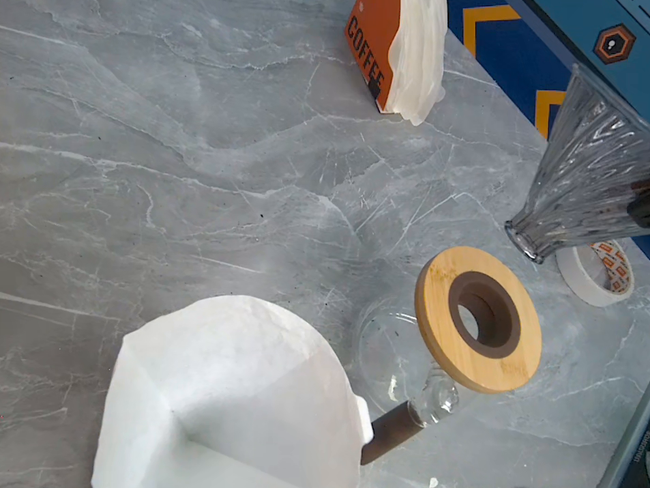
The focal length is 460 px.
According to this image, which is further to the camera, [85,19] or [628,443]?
[628,443]

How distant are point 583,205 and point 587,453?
0.339 metres

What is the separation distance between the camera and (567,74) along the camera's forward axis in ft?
2.301

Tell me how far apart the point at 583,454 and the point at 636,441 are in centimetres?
7.8

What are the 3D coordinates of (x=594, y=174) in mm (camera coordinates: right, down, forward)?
(135, -33, 248)

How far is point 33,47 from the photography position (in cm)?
41.2

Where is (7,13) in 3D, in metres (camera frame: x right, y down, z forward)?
(-0.304, -0.205, 0.415)

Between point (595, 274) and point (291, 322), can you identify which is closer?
point (291, 322)

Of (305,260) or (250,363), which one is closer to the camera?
(250,363)

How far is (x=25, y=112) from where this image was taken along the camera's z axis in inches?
15.03

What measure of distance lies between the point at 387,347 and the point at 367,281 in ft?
0.207

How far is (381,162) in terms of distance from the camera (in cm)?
53.6

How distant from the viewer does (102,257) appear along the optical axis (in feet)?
1.178

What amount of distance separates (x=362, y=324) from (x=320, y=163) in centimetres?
16.9

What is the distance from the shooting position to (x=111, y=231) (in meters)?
0.371

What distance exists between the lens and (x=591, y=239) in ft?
0.848

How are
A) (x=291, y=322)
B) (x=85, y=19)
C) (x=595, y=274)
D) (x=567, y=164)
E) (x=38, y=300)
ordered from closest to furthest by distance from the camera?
1. (x=291, y=322)
2. (x=567, y=164)
3. (x=38, y=300)
4. (x=85, y=19)
5. (x=595, y=274)

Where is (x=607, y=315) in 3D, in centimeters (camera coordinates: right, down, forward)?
(33.4, 8.1, 58.2)

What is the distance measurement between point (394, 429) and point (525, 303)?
132 millimetres

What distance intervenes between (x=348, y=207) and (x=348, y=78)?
17.5cm

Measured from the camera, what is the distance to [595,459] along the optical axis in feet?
1.591

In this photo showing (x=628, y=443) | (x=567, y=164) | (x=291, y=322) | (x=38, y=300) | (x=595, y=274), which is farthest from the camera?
(x=595, y=274)

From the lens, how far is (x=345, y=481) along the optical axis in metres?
0.187
